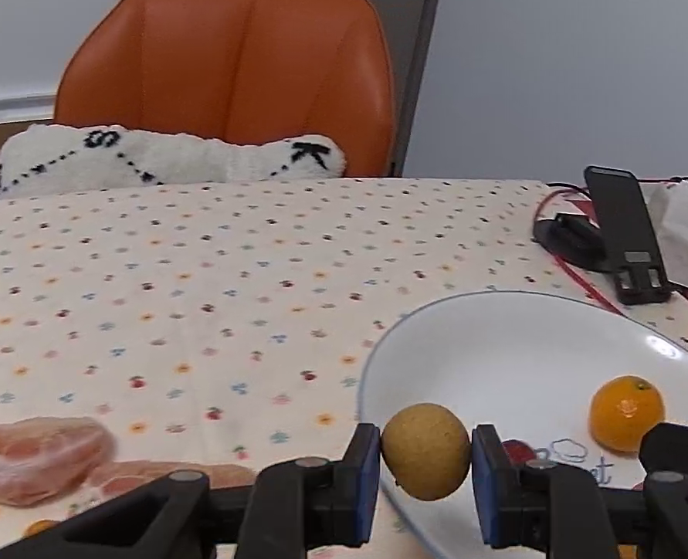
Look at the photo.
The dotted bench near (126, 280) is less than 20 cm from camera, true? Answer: no
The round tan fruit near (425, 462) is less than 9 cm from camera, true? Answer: no
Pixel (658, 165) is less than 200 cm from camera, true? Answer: yes
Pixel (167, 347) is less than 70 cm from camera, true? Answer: yes
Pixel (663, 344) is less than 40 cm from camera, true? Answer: yes
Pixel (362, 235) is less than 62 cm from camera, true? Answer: yes
